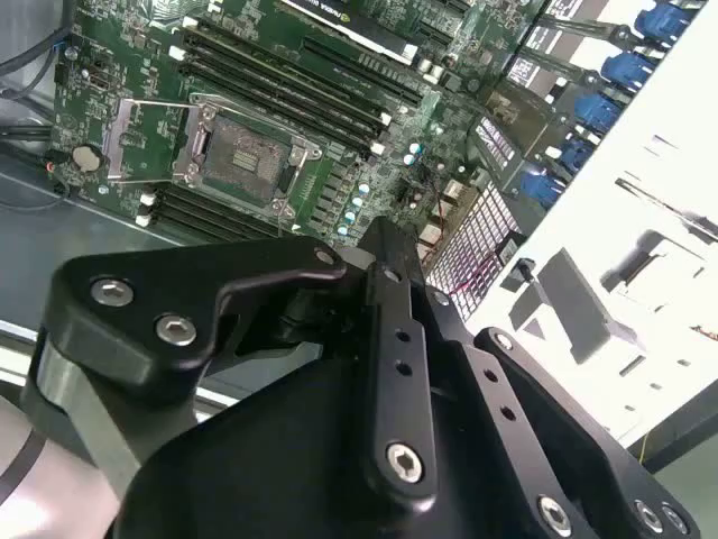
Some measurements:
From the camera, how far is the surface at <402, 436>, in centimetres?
6.8 cm
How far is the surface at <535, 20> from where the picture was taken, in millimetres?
288 mm
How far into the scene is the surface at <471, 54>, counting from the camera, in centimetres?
29.9 cm
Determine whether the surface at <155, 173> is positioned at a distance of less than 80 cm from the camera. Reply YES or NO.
YES
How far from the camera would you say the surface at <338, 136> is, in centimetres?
33.0 cm
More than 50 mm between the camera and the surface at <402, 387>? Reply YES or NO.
YES
